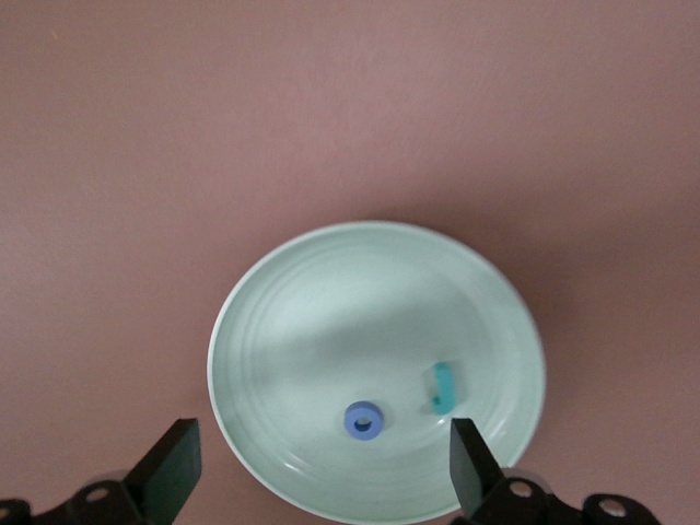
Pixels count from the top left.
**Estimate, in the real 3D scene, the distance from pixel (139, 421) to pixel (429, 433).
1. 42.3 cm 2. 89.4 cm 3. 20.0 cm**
3

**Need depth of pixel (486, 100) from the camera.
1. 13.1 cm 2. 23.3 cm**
2

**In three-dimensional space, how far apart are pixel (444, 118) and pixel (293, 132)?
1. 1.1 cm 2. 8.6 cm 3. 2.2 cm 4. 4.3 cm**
2

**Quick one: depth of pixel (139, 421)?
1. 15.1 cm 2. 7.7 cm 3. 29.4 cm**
3

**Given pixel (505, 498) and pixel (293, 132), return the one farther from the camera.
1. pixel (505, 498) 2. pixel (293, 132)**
2

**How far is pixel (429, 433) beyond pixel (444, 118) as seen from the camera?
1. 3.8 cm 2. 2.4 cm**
1

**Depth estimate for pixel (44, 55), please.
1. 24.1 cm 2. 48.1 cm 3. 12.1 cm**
1

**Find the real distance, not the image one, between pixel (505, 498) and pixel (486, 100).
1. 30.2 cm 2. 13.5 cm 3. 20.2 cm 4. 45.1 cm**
3

